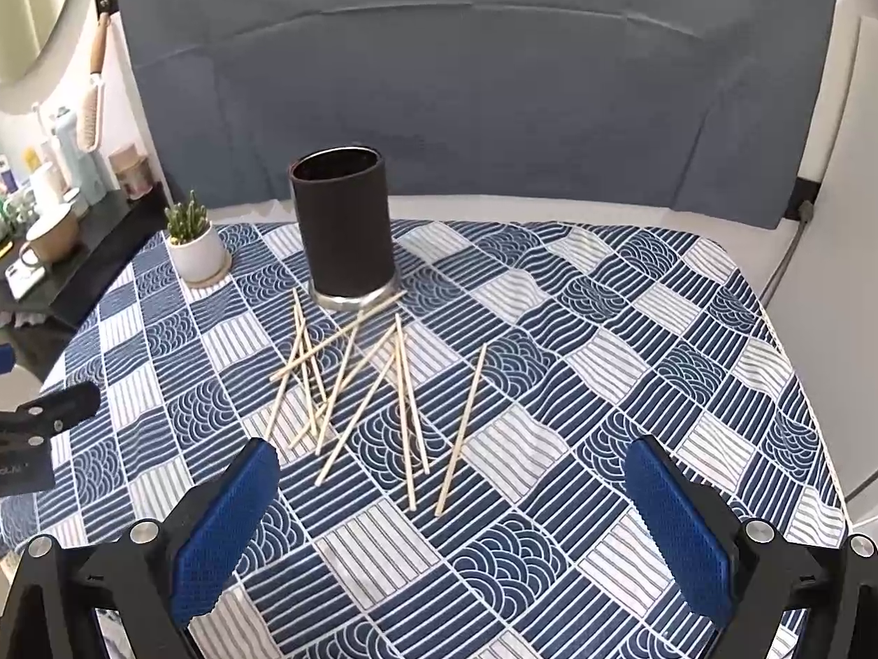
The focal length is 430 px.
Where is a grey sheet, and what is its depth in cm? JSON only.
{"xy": [573, 27], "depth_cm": 47.3}
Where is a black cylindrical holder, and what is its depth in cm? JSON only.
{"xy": [340, 191], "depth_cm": 40.4}
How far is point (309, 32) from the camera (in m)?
0.494
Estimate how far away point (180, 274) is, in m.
0.525
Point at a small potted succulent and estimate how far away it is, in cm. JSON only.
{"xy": [196, 251], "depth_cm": 50.3}
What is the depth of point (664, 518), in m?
0.084
